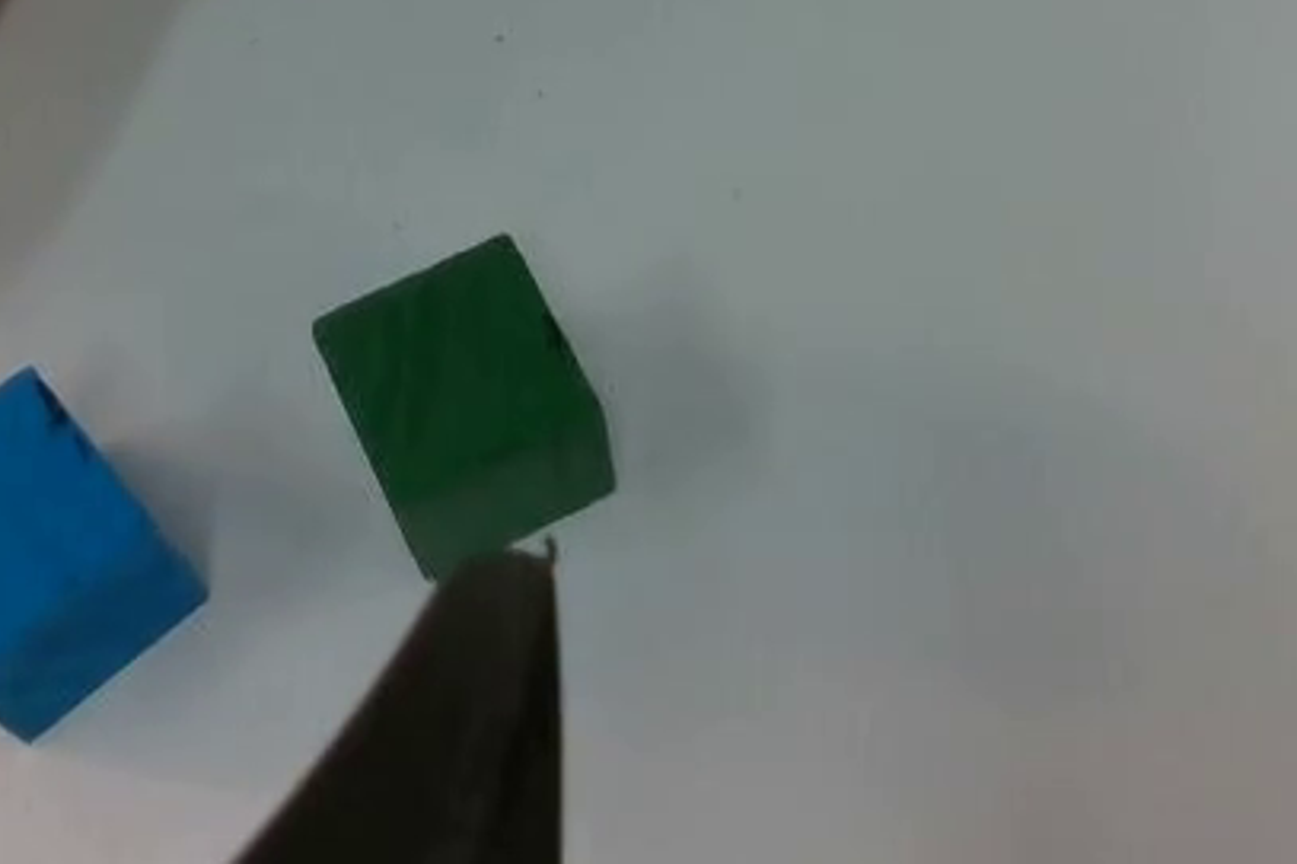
Compared with panning right, does panning the camera left carry more or less chance of the blue cube at [20, 546] blocking the middle of the view?
more
Suppose the image is mirrored top-to-bottom; is the blue cube at [20, 546] then positioned higher in it than the green cube at [463, 403]?
yes
Rotate this picture by 180°. Which side is the blue cube at [20, 546] on relative to the green cube at [463, 403], left or right?
right
